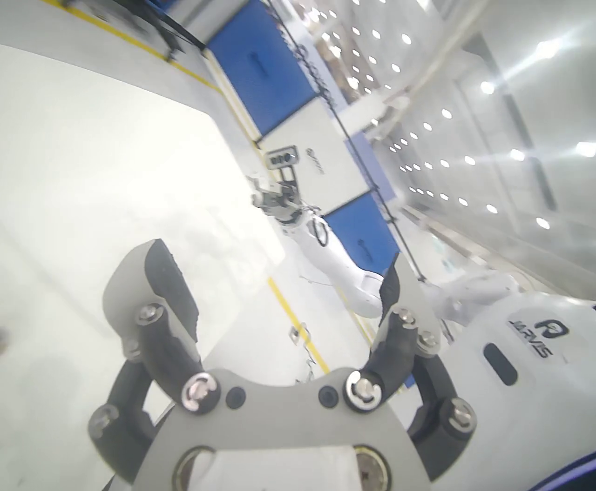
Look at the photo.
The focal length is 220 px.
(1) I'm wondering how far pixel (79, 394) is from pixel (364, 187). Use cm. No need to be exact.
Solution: 318 centimeters
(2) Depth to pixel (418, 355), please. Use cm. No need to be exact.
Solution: 8 centimeters
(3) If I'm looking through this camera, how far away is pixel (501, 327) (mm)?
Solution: 305 millimeters
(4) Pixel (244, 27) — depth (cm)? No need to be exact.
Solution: 271 centimeters
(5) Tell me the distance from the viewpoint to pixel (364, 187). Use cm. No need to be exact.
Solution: 299 centimeters
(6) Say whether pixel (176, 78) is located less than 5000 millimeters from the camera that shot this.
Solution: yes
